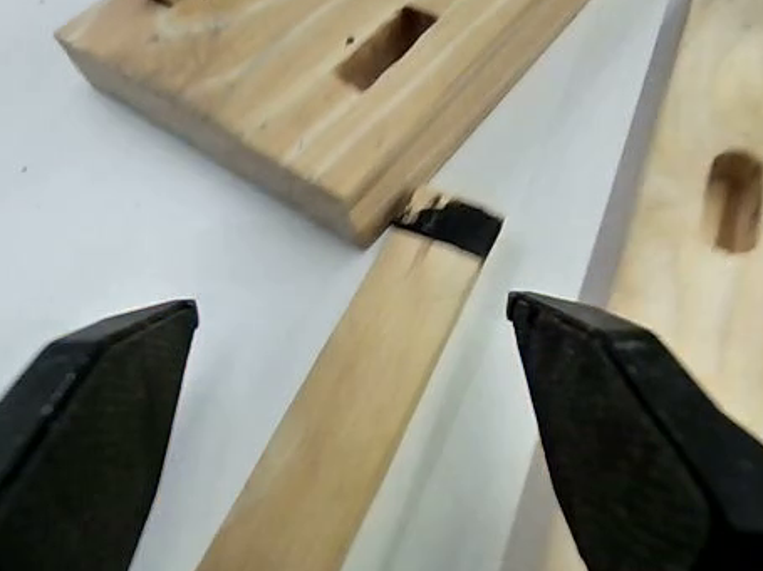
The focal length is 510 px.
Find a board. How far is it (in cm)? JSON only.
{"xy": [272, 560], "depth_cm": 9.4}
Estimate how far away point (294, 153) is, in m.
0.130
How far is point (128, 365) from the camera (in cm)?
7.3
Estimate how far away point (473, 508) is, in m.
0.106
